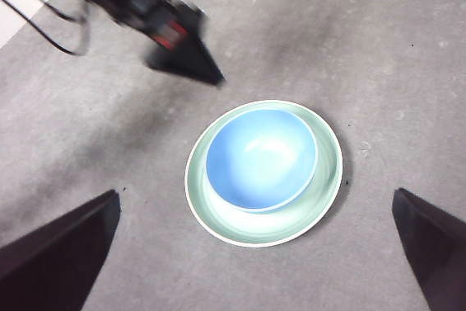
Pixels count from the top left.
Query: What's the remaining forward stroke to the blue bowl at x=261, y=162?
Result: The blue bowl at x=261, y=162 is 33 centimeters ahead.
Query: From the wrist cam's point of view, where is the green plate at x=239, y=228 relative to the gripper's aim, horizontally and vertically?
Result: About 2 centimeters to the left and 22 centimeters down.
Query: how far forward must the claw go to be level with the green plate at x=239, y=228
Result: It's 26 centimeters.
